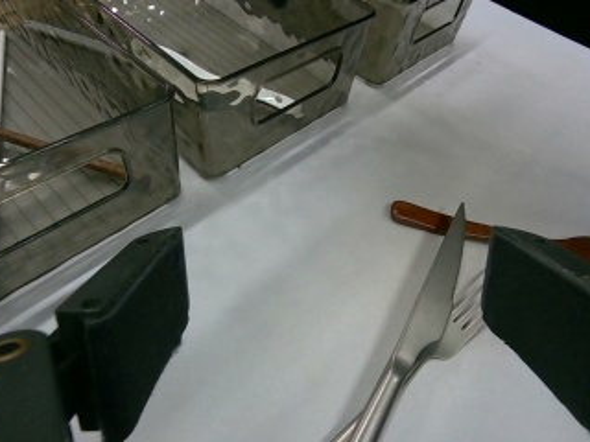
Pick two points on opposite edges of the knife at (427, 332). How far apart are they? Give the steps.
True size ≈ 2.0 cm
Edges: (406, 322), (440, 338)
Size in pixels = √((440 − 406)² + (338 − 322)²) = 38 px
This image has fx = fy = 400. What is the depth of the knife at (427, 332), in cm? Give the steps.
Depth = focal length × true size / size in pixels = 400 × 2.0 / 38 = 21.1 cm
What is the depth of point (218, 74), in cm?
33.2
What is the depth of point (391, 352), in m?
0.215
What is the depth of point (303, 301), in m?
0.225
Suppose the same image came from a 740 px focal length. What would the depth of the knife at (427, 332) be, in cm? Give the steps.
Depth = focal length × true size / size in pixels = 740 × 2.0 / 38 = 38.9 cm
